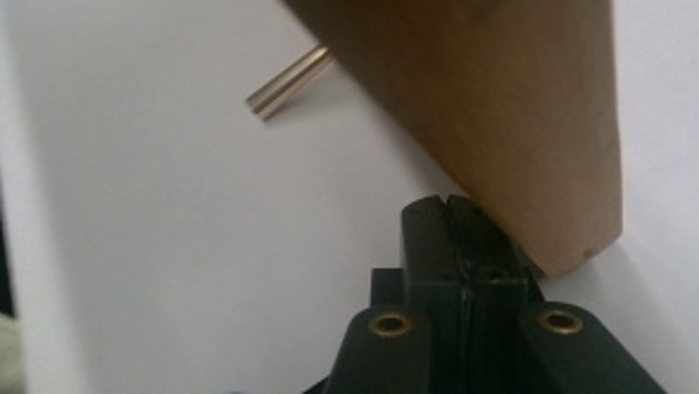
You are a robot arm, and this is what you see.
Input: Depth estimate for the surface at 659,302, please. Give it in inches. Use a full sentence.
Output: The distance between the lens and the surface at 659,302 is 4.7 in.
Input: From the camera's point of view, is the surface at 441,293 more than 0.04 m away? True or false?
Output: true
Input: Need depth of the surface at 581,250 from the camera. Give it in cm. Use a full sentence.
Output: The surface at 581,250 sits 9.4 cm from the camera.
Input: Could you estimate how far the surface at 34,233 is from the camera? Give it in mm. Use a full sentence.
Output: The camera sees the surface at 34,233 at a depth of 148 mm.
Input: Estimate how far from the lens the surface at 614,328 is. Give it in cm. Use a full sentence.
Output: The estimated depth of the surface at 614,328 from the camera is 11.8 cm.
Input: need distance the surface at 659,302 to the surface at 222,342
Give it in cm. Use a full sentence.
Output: The vector from the surface at 659,302 to the surface at 222,342 has a length of 10.7 cm.
